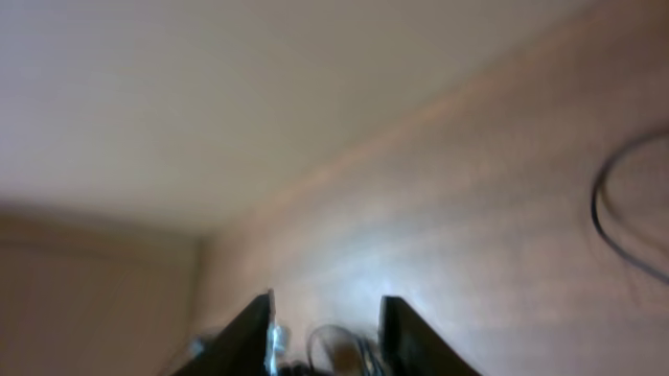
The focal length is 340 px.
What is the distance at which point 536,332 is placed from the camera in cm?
39.4

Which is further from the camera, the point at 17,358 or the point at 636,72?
the point at 17,358

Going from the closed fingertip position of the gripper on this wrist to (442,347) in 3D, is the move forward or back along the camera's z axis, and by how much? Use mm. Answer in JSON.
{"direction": "back", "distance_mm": 30}

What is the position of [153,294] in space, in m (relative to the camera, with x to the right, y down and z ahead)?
(-0.541, 0.325, 1.024)

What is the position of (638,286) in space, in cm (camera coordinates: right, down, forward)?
(31.4, 10.2, 34.4)

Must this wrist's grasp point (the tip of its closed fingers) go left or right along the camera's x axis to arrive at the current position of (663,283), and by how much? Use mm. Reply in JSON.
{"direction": "right", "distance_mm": 328}

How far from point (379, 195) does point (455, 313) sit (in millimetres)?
240

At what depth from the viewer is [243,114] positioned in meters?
0.632

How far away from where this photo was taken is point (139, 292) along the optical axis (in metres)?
0.997

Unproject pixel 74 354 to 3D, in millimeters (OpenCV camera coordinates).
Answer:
(-651, 426, 852)

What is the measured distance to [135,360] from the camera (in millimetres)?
935

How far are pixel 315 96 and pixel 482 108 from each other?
277 millimetres

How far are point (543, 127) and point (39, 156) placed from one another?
0.939m

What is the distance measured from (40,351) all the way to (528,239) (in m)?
1.081

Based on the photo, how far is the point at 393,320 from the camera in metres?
0.084

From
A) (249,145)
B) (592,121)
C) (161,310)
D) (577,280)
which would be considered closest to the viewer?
(577,280)

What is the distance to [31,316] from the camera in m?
0.824

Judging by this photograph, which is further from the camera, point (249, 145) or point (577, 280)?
point (249, 145)

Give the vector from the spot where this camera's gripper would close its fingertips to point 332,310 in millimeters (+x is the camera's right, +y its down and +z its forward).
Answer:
(4, 196, 537)

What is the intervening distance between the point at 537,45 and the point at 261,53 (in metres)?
0.406

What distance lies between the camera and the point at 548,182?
430 millimetres

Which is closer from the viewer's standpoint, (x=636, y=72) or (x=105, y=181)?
(x=636, y=72)

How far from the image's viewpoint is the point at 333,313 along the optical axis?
2.059ft

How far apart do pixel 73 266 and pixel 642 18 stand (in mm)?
1260

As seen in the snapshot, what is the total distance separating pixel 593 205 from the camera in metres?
0.389

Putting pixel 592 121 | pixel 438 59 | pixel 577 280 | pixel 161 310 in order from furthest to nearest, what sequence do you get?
pixel 161 310, pixel 438 59, pixel 592 121, pixel 577 280

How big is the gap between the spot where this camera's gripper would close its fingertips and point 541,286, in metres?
0.409
